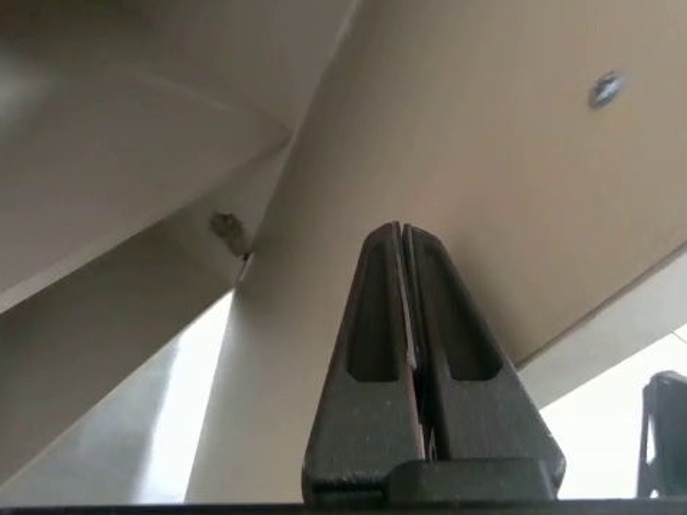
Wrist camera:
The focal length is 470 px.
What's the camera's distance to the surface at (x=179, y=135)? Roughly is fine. 0.41 m from the camera.
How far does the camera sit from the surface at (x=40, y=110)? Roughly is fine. 0.36 m or so.
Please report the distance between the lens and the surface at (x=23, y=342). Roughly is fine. I'd estimate 0.52 m.
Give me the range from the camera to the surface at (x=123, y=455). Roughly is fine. Maybe 0.61 m.
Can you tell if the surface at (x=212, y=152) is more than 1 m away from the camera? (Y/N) N.
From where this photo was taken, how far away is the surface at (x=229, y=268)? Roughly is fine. The camera is 0.65 m from the surface at (x=229, y=268).
